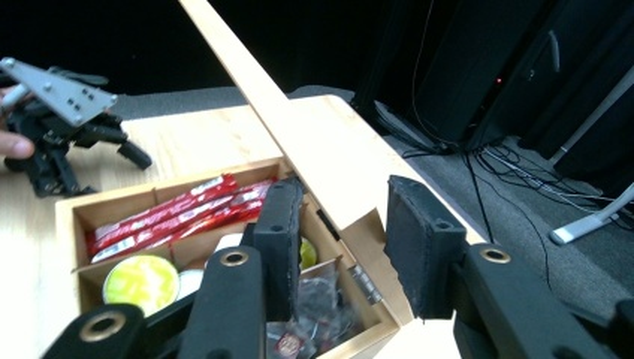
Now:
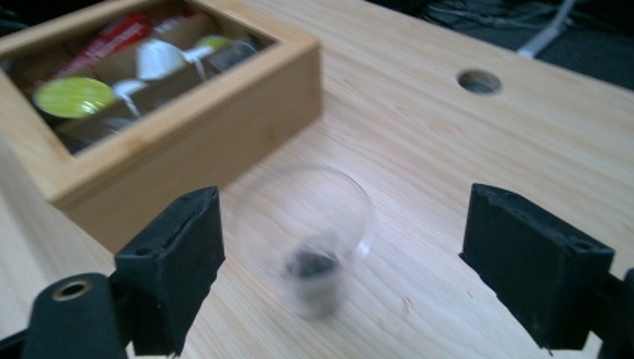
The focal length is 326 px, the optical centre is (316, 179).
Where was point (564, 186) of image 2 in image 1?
out of view
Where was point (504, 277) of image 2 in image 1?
on the gripper
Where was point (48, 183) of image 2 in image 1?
out of view
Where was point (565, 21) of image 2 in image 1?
[612, 215]
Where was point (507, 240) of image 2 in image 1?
on the gripper
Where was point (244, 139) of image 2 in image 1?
out of view
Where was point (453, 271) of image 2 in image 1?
out of view
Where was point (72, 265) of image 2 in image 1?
out of view
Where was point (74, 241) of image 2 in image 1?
out of view
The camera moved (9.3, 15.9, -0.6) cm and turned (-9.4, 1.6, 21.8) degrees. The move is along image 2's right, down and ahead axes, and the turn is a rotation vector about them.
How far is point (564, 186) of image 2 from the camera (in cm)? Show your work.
In image 1: out of view, so can't triangulate
Estimated depth: about 28.3 cm
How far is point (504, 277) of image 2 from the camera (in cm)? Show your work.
In image 1: it moves with the camera, so can't triangulate
Estimated depth: about 8.1 cm
